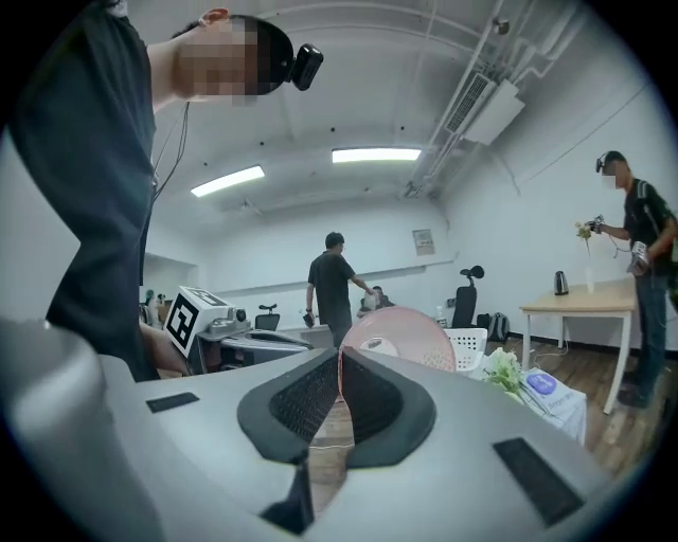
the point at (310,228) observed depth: 3.2 m.
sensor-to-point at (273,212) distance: 3.3 m.
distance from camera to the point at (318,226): 3.2 m.
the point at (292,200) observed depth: 3.1 m.
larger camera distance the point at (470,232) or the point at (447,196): The point at (447,196).
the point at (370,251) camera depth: 3.1 m.
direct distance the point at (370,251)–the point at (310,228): 1.3 m.
